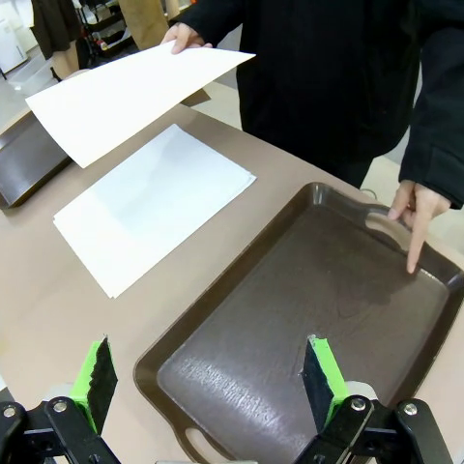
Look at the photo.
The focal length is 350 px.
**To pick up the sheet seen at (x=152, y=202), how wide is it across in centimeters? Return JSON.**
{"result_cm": 30.0}

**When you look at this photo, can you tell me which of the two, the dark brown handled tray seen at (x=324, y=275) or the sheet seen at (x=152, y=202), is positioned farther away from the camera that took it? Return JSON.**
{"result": "sheet"}

